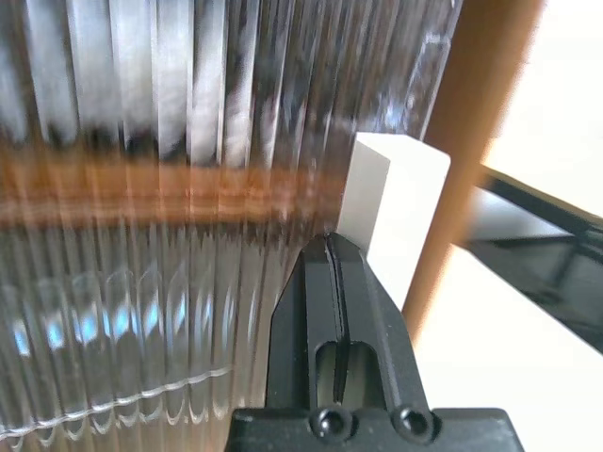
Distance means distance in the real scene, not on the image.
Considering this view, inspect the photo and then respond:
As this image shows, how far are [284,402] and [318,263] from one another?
0.031 metres

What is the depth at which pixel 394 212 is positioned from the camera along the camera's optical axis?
0.096 meters

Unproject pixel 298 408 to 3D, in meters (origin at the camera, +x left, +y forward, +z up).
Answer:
(0.000, 0.070, -0.035)

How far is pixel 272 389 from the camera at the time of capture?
71mm

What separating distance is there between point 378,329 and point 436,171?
0.045 meters

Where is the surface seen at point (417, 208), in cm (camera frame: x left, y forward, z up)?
(-3.2, 9.7, 0.4)

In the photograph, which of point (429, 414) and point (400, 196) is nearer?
point (429, 414)

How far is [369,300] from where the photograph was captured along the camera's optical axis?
0.255 ft

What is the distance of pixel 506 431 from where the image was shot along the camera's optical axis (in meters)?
0.069

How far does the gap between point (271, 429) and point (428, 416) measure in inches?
1.14

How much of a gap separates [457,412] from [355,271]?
0.033 m

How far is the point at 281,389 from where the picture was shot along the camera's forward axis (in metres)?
0.071

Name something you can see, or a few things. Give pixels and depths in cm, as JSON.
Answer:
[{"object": "white handle", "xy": [391, 212], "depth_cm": 9.5}]

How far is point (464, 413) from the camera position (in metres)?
0.069

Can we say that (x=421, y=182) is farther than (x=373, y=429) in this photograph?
Yes

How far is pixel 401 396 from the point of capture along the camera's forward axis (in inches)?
2.87

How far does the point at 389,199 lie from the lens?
9.4 cm
